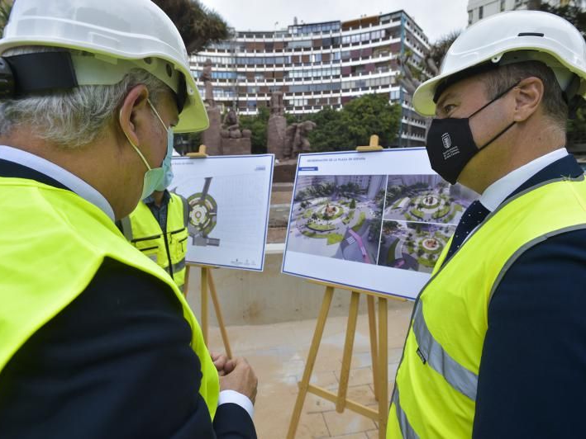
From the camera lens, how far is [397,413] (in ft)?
4.04

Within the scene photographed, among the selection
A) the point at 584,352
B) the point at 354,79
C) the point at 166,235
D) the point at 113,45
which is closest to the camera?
the point at 584,352

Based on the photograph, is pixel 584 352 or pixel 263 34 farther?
pixel 263 34

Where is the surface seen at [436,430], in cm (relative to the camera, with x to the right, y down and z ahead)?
(42, 61, 98)

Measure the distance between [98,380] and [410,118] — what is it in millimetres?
58741

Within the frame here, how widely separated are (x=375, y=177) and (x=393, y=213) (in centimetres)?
26

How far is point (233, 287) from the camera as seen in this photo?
3.76 metres

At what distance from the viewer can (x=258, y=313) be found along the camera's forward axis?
383 cm

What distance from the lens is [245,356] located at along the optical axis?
3.25m

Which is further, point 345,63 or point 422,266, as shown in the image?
point 345,63

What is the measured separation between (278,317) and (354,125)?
113 ft

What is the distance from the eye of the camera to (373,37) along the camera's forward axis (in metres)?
58.5

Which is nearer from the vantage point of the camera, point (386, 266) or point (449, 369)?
point (449, 369)

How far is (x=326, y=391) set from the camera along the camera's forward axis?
2149mm

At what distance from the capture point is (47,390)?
19.5 inches

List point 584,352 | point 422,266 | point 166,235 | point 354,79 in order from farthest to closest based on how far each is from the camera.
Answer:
point 354,79, point 166,235, point 422,266, point 584,352

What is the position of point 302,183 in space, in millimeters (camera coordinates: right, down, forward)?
(68, -269, 2544)

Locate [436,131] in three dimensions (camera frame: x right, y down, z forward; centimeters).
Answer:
(55, -34, 130)

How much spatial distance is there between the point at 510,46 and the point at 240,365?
54.1 inches

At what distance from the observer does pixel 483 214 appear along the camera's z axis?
1.30 metres

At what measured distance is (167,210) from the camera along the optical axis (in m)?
2.50

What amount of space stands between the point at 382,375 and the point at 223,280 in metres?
2.21

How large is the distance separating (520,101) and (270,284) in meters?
3.07
